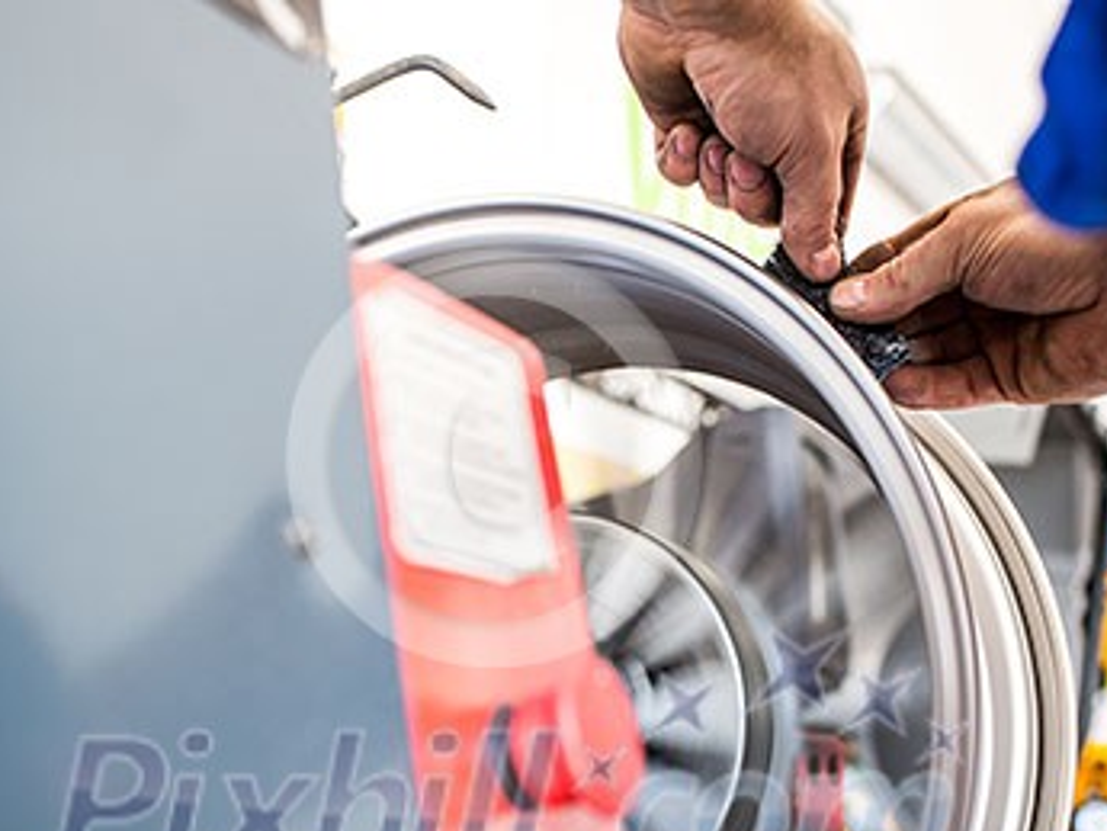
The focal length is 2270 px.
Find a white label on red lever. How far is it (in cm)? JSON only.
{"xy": [457, 444], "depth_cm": 87.4}
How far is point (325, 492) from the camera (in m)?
0.793
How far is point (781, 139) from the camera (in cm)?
91.4
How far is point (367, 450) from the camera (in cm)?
80.9
